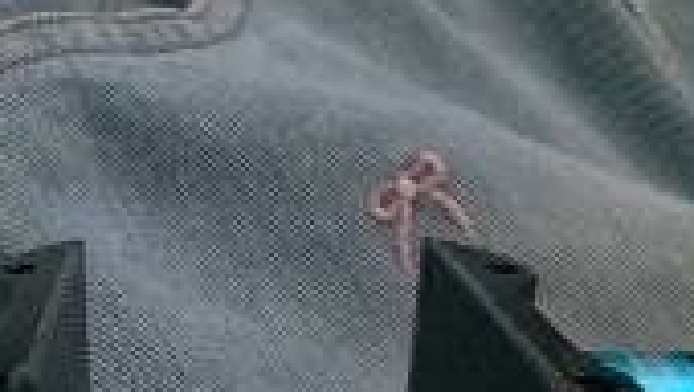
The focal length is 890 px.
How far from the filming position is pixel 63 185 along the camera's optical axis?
5.83 inches

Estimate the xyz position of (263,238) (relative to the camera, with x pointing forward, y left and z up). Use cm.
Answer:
(16.2, 1.5, -0.8)

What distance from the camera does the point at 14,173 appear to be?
0.473 feet

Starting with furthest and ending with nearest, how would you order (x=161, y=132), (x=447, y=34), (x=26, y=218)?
(x=447, y=34)
(x=161, y=132)
(x=26, y=218)

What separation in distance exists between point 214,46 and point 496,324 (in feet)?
0.36

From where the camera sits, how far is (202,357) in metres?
0.13

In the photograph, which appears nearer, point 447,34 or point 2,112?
point 2,112

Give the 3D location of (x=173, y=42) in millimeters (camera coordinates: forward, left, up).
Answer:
(181, 35, 31)

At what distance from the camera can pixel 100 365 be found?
0.397 ft

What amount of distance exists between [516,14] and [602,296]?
8.9cm

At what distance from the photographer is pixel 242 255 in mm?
158

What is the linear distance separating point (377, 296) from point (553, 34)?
4.28 inches

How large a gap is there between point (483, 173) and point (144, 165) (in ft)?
0.23

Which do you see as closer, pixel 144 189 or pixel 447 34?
pixel 144 189

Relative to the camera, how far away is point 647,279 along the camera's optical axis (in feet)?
0.62

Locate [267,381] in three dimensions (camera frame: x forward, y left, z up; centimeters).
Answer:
(13.7, 1.2, -2.9)

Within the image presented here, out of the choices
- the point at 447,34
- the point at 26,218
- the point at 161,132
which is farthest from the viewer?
the point at 447,34

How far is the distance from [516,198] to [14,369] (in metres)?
0.13

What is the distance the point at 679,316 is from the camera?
19.0 centimetres

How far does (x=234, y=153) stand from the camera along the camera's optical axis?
165 millimetres

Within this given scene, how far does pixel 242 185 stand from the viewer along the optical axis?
0.537ft

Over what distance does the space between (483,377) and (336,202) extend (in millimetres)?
80
